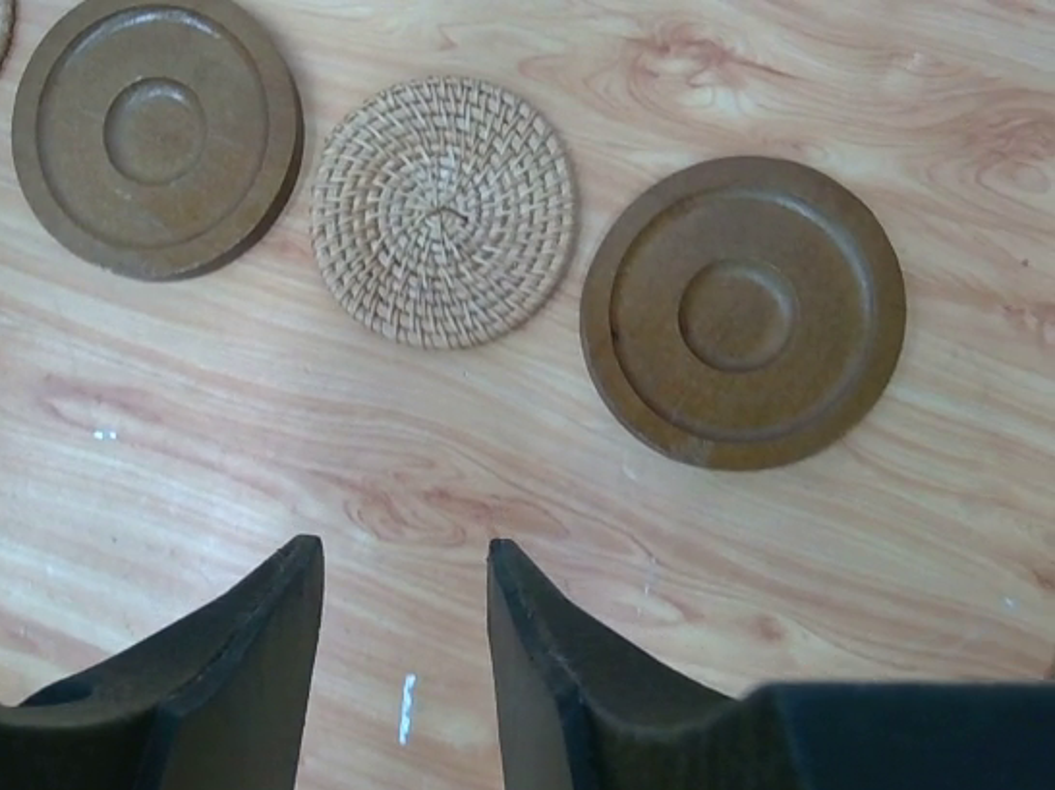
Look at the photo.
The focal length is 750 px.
width of the dark brown round coaster at (742, 294)?
4.3 inches.
How far does the camera sit from the tan woven round coaster at (443, 197)?
10.7 inches.
How wide does the tan woven round coaster at (443, 197) measure?
3.7 inches.
What distance is there between the tan woven round coaster at (443, 197) and the dark brown round coaster at (742, 294)?
4.4 inches.
